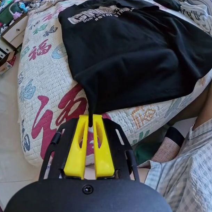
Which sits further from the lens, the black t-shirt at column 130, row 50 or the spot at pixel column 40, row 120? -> the black t-shirt at column 130, row 50
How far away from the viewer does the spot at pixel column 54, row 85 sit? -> 22 centimeters
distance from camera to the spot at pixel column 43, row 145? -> 17 centimeters
